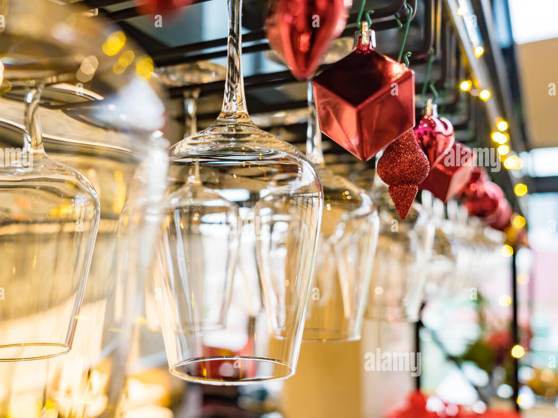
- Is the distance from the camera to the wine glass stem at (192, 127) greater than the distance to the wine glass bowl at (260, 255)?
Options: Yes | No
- Yes
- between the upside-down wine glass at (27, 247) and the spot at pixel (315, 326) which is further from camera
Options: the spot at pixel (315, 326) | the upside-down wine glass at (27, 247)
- the spot at pixel (315, 326)
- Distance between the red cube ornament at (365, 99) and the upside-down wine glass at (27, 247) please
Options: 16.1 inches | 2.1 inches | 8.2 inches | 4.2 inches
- 8.2 inches
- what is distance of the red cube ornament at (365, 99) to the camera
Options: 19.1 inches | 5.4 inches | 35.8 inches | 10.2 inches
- 19.1 inches
